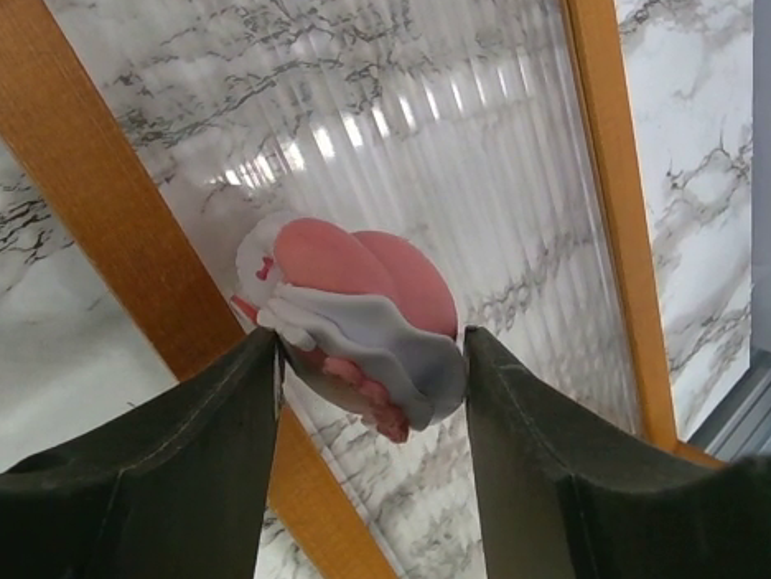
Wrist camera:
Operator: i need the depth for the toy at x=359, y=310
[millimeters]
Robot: Relative to the camera, the toy at x=359, y=310 sits at a depth of 123 millimeters.
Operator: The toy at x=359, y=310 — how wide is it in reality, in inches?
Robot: The real-world width of the toy at x=359, y=310 is close to 1.4 inches.
